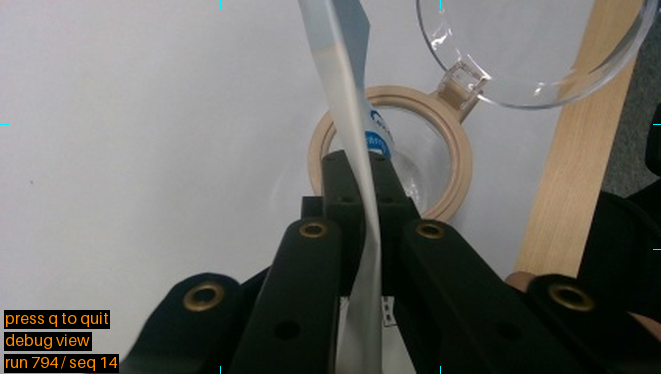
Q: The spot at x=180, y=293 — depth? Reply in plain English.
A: Roughly 2.4 inches.
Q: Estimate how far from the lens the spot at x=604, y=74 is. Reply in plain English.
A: That's 4.4 inches.
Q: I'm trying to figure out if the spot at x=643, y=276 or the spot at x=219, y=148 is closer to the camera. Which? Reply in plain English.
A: The closer one is the spot at x=219, y=148.
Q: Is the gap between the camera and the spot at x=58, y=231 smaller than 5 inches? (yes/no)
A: no
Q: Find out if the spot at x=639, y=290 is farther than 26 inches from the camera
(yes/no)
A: no
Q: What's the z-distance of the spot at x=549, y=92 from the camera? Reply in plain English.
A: Roughly 5.2 inches.
